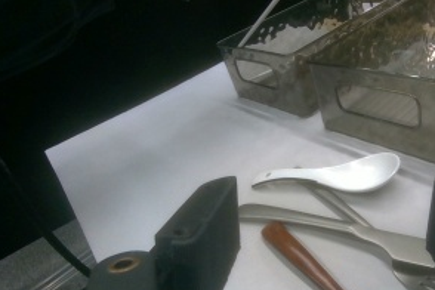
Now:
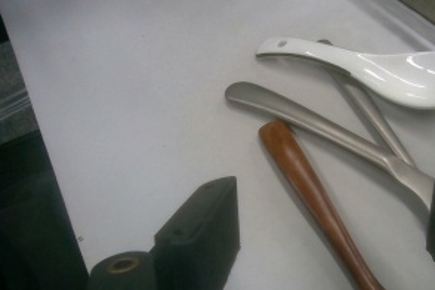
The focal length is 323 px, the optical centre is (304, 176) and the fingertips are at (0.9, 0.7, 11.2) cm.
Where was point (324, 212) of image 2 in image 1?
[316, 274]
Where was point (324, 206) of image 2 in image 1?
[315, 270]
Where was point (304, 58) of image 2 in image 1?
[284, 180]
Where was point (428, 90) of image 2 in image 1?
[369, 179]
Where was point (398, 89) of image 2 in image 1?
[350, 183]
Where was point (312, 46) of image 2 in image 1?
[289, 171]
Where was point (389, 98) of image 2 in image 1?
[345, 190]
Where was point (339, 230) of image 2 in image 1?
[329, 282]
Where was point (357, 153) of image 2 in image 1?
[330, 228]
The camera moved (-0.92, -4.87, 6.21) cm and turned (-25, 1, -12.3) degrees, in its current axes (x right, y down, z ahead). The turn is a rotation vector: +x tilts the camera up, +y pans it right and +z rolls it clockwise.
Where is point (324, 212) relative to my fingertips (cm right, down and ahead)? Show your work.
Match in image 1: (316, 274)
Lens distortion: small
Corrected for the turn = (316, 274) rotated by (25, -1, 12.3) degrees = (305, 131)
Disparity in y = 131 - 212 = -81 px
Pixels from centre = 131 - 176 = -45 px
Depth = (focal length · move down - pixels from centre · move ahead) / disparity = (323 · (-4.87) - (-45) · 6.21) / (-81) = (-1573.01 - (-279.45)) / (-81) = -1293.56 / (-81) = 16.0 cm
Right of the camera = (x - centre x) · depth / focal length = (324 - 304) · 16.0 / 323 = 1.0 cm
Down from the camera = (y - centre y) · depth / focal length = (212 - 176) · 16.0 / 323 = 1.8 cm
From the fingertips = (right, down, depth) - fingertips = (1.0, 1.8, 16.0) - (0.9, 0.7, 11.2) = (0.1, 1.1, 4.8) cm
Between the fingers? no
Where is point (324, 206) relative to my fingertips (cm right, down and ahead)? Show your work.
Match in image 1: (315, 270)
Lens distortion: small
Corrected for the turn = (315, 270) rotated by (25, -1, 12.3) degrees = (304, 127)
Disparity in y = 127 - 206 = -79 px
Pixels from centre = 127 - 176 = -49 px
Depth = (focal length · move down - pixels from centre · move ahead) / disparity = (323 · (-4.87) - (-49) · 6.21) / (-79) = (-1573.01 - (-304.29)) / (-79) = -1268.72 / (-79) = 16.1 cm
Right of the camera = (x - centre x) · depth / focal length = (324 - 304) · 16.1 / 323 = 1.0 cm
Down from the camera = (y - centre y) · depth / focal length = (206 - 176) · 16.1 / 323 = 1.5 cm
From the fingertips = (right, down, depth) - fingertips = (1.0, 1.5, 16.1) - (0.9, 0.7, 11.2) = (0.1, 0.8, 4.9) cm
Between the fingers? no
